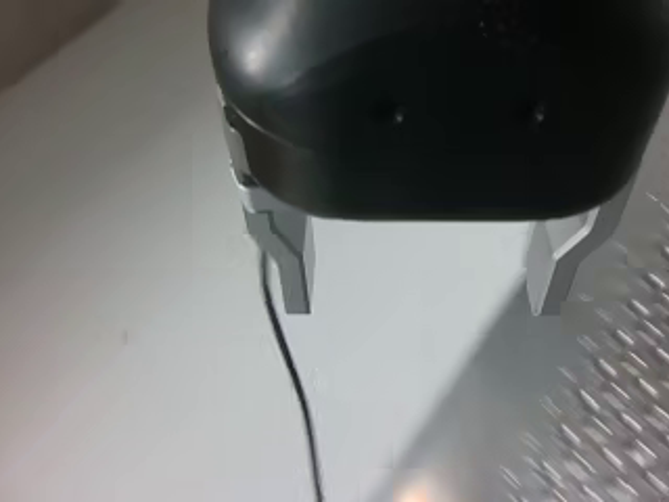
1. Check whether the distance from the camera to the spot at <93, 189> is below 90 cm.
no
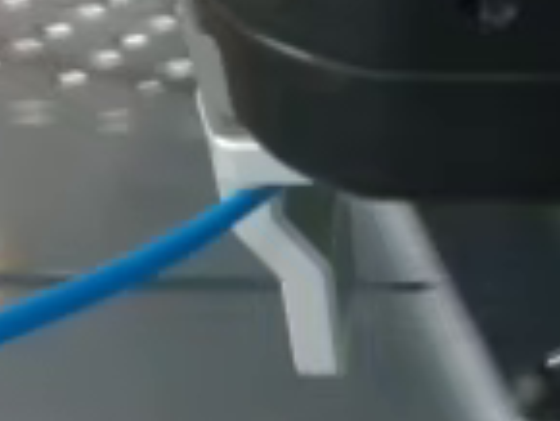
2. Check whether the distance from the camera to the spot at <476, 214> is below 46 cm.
yes
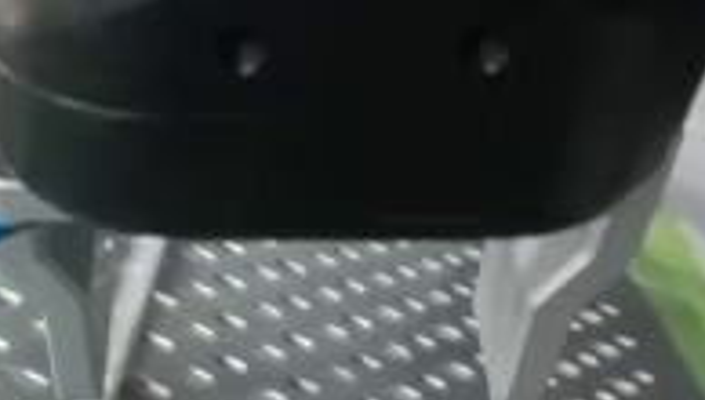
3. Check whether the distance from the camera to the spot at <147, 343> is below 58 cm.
yes
